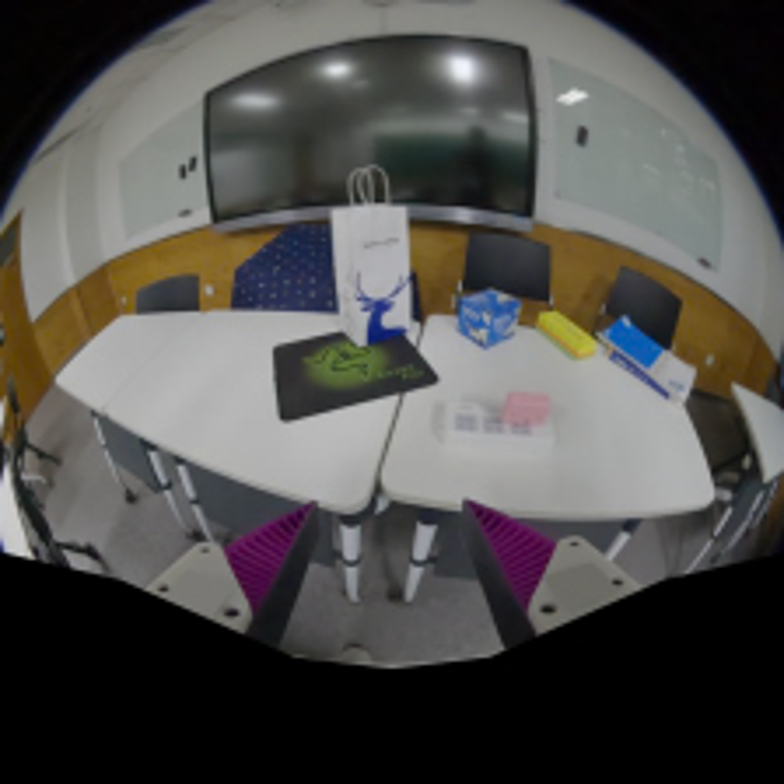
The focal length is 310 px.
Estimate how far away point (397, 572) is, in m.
0.991
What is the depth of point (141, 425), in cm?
47.4
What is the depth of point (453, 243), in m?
1.512
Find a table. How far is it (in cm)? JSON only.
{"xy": [194, 379], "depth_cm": 58.3}
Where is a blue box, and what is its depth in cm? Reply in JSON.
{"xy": [642, 348], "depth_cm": 62.3}
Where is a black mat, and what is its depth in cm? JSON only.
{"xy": [355, 369], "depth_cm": 59.2}
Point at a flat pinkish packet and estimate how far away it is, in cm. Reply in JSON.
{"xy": [530, 407], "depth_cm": 40.6}
